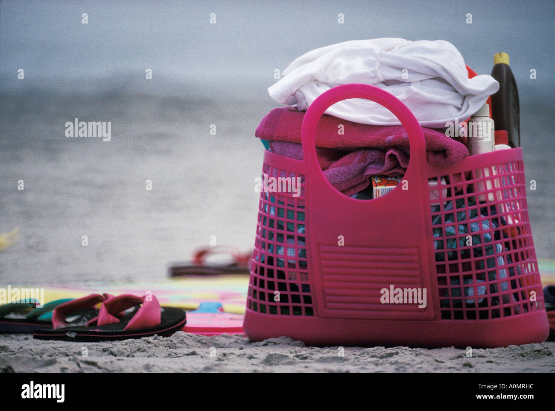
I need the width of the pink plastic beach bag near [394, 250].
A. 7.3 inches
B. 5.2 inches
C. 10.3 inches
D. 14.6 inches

D. 14.6 inches

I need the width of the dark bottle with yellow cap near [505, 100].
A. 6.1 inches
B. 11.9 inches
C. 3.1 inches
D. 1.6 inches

D. 1.6 inches

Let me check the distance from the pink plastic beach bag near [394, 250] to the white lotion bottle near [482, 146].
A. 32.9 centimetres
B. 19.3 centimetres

B. 19.3 centimetres

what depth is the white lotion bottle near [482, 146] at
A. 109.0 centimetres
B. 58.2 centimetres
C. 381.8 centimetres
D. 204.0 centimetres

A. 109.0 centimetres

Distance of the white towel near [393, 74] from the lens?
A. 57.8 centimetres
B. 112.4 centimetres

B. 112.4 centimetres

